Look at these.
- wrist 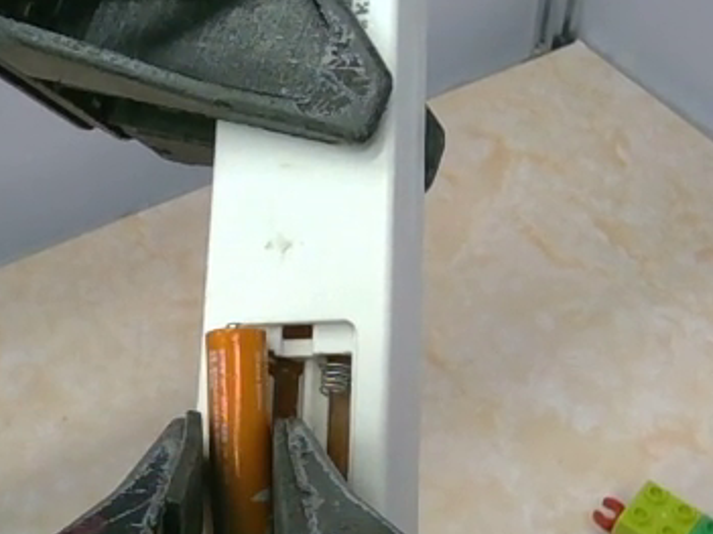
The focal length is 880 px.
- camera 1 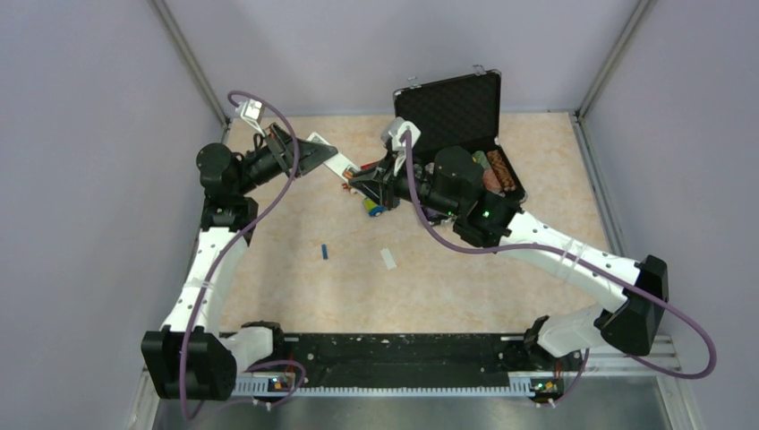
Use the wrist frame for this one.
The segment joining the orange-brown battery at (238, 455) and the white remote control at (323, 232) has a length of 40 millimetres.
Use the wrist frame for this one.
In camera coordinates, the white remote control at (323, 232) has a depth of 149 millimetres.
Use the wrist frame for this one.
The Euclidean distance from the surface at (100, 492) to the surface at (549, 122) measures 478 millimetres.
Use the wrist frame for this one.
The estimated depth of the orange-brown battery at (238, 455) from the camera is 135 millimetres.
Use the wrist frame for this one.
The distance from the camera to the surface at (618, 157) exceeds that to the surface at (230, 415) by 601 millimetres.
